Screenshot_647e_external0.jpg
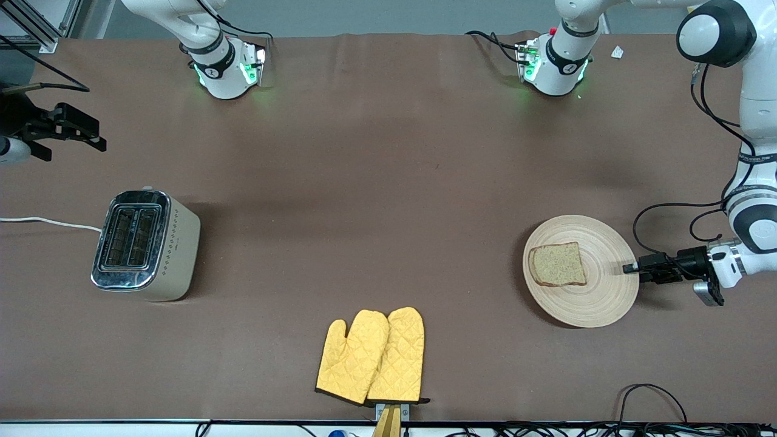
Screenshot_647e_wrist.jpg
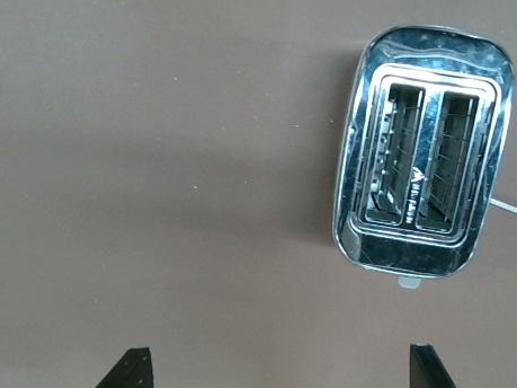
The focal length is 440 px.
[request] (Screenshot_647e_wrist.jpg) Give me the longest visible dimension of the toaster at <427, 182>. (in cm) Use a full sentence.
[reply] Measured end to end, the toaster at <427, 182> is approximately 24.5 centimeters.
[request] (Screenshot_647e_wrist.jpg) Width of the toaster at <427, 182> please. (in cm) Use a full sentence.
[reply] The width across the toaster at <427, 182> works out to 15.7 centimeters.
